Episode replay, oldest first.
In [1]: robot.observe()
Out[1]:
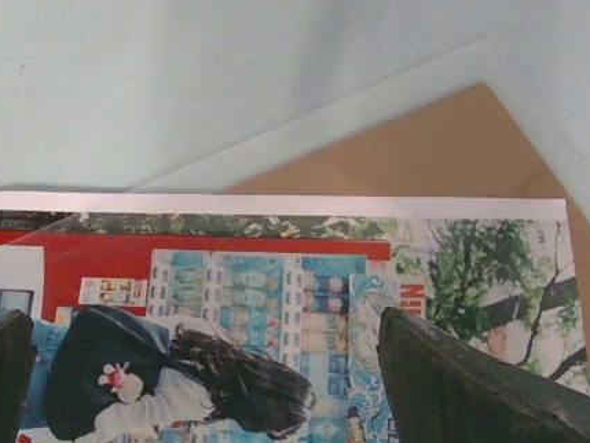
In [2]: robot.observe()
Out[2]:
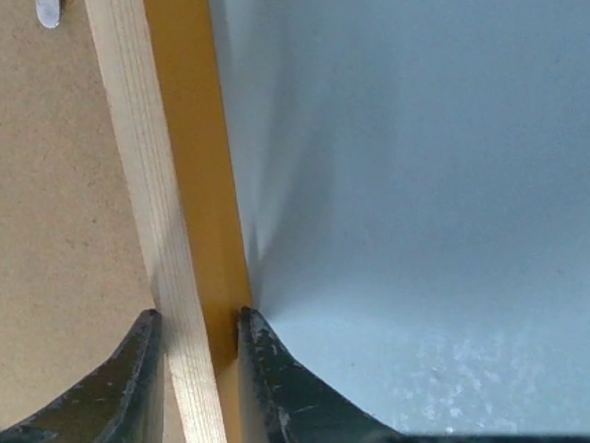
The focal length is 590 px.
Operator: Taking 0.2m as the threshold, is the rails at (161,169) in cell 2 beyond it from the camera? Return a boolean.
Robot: False
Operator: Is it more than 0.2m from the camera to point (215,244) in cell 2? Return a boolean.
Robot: False
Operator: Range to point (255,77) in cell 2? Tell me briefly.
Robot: About 0.123m from the camera.
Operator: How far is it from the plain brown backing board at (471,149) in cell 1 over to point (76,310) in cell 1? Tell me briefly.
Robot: 0.271m or so.
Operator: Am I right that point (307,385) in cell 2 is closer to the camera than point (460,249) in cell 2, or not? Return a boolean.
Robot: True
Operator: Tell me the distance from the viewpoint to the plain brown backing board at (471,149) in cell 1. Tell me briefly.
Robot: About 0.401m.
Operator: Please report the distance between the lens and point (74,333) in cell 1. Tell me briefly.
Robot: It's about 0.347m away.
